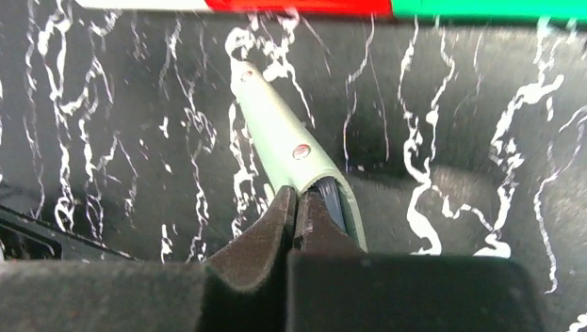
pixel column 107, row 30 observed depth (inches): 13.8
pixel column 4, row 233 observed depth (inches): 18.8
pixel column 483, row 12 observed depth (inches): 7.5
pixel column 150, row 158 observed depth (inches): 14.1
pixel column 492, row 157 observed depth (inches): 9.2
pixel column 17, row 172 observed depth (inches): 17.8
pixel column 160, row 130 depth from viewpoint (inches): 13.6
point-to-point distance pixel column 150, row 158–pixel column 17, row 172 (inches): 7.7
